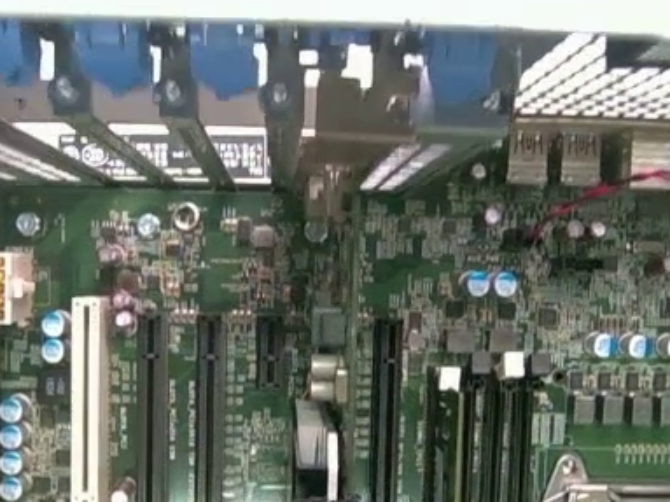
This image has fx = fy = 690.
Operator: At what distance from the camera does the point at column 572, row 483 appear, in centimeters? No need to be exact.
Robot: 25 centimeters
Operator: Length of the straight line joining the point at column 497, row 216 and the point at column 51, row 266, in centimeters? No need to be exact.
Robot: 15 centimeters
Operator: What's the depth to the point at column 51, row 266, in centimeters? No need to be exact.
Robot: 23 centimeters
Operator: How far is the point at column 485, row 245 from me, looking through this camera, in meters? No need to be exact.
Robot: 0.25 meters
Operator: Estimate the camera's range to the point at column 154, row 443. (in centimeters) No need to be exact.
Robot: 23 centimeters
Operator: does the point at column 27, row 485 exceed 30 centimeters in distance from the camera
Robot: no
